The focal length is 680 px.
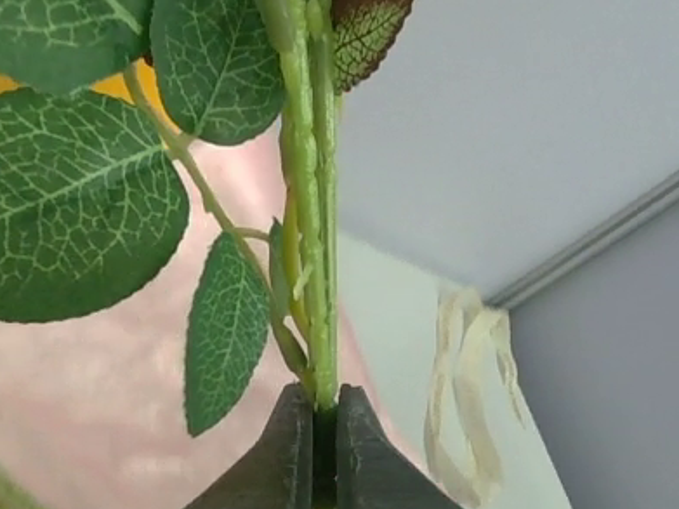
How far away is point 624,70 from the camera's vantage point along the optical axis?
74.6cm

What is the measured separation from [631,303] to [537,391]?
18.3cm

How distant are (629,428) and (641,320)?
14.9 cm

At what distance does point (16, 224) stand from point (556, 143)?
778 millimetres

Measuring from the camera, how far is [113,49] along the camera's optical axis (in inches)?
4.09

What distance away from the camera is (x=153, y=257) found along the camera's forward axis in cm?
11.8

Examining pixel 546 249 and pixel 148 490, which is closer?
pixel 148 490

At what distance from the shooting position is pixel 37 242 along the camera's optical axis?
0.354 ft

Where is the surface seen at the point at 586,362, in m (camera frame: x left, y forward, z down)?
(-0.352, 0.958, 0.154)

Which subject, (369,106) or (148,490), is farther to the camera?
(369,106)

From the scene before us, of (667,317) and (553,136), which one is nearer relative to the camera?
(553,136)

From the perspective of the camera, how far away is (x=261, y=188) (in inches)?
17.38

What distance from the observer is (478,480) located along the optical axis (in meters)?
0.683

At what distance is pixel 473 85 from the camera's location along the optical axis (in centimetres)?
70.9

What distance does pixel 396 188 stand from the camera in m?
0.804

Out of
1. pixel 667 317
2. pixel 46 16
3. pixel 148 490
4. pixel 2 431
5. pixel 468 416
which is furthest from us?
pixel 667 317

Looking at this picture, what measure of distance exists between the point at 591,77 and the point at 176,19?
2.343ft

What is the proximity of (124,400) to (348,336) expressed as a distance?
173mm

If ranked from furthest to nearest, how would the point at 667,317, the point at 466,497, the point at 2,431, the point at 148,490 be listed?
the point at 667,317 → the point at 466,497 → the point at 148,490 → the point at 2,431

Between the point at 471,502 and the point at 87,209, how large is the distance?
62.0cm

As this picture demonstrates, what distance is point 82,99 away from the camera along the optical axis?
10.9cm

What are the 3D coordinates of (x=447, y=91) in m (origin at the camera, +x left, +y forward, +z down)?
(-0.109, 0.704, -0.163)

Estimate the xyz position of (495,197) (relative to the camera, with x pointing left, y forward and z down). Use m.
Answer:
(-0.196, 0.864, -0.070)
